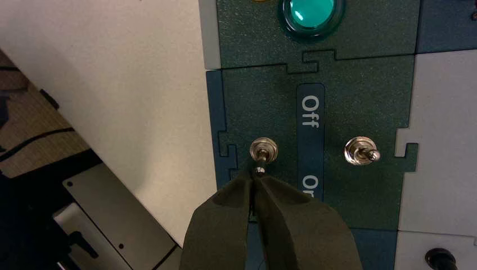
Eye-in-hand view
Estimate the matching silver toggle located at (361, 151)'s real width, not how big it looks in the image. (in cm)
1.8 cm
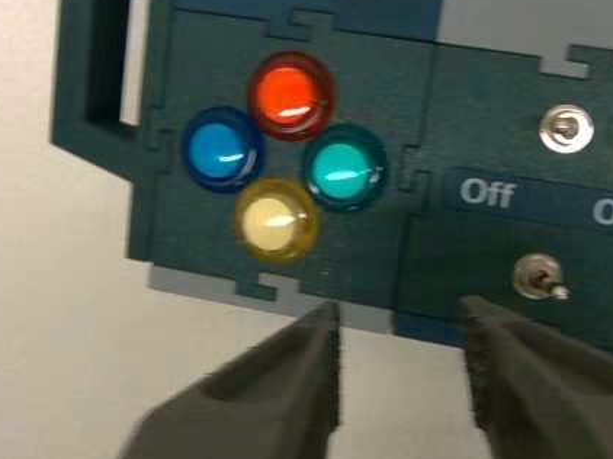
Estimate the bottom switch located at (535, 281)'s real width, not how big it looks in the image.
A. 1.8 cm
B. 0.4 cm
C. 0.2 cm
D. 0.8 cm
A. 1.8 cm
